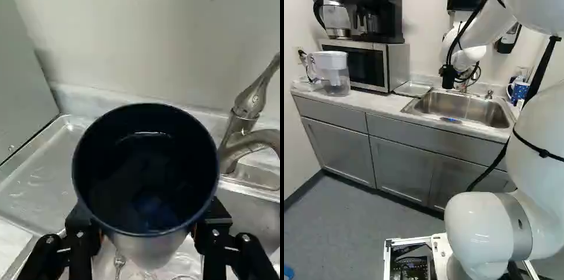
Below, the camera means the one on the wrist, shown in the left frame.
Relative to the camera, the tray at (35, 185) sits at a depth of 40.2 centimeters.
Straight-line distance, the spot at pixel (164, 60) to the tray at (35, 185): 40.7 centimeters.
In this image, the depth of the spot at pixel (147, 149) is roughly 15.4 centimeters.
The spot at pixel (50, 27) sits 46.8 centimeters from the camera.
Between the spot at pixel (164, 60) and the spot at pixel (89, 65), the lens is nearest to the spot at pixel (164, 60).
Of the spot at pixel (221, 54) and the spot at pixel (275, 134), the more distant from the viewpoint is the spot at pixel (221, 54).
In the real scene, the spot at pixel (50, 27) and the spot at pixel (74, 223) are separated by 51.5 centimeters, point to point.
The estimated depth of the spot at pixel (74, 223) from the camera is 11.7 centimeters.
